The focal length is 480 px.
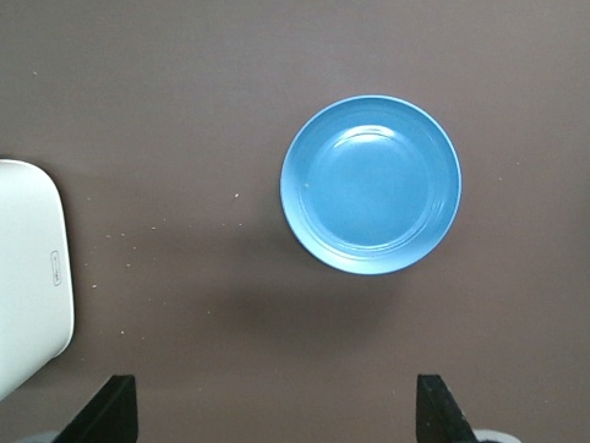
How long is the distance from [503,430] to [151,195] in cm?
51.8

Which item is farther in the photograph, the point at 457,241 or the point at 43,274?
the point at 457,241

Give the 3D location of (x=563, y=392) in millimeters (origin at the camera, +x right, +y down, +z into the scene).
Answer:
(334, 212, 583)

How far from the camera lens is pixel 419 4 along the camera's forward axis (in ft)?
1.664

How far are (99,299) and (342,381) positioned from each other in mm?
305

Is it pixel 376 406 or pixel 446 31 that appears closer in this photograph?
pixel 446 31

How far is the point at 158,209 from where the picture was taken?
1.795 ft

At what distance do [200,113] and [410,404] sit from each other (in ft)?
1.411

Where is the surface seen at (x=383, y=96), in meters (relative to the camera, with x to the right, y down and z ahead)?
(0.100, -0.141, 0.524)

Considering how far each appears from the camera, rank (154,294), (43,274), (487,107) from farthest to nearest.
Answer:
(154,294)
(487,107)
(43,274)

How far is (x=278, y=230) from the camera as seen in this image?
55.1cm

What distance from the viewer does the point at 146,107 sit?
20.78 inches

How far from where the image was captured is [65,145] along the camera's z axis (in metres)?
0.535

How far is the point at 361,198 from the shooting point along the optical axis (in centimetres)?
53.7

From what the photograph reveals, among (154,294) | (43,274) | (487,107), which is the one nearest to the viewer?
(43,274)

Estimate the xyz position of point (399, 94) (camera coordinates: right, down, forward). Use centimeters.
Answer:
(11.8, -14.2, 52.4)

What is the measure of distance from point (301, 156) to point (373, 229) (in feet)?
0.385

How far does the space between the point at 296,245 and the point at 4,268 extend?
0.951 ft

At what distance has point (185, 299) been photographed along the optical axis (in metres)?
0.565

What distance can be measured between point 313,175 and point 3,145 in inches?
13.81

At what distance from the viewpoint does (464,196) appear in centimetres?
54.3

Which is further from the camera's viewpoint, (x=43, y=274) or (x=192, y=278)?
(x=192, y=278)

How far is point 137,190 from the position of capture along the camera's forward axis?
1.783 ft
